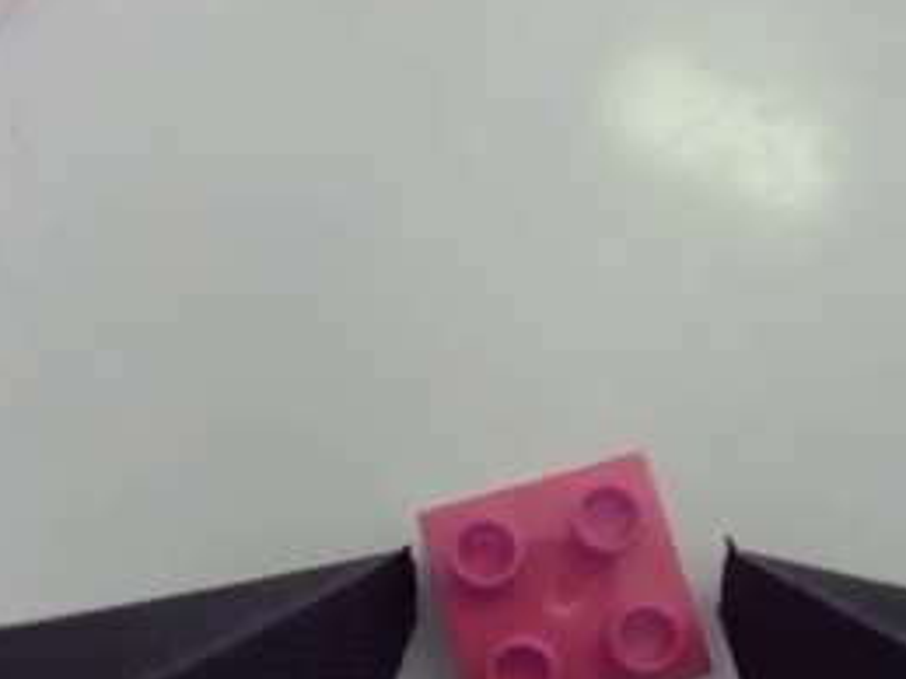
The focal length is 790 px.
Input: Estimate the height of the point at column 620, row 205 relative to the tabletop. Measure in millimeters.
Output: 0 mm.
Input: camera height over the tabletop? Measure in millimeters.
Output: 122 mm.
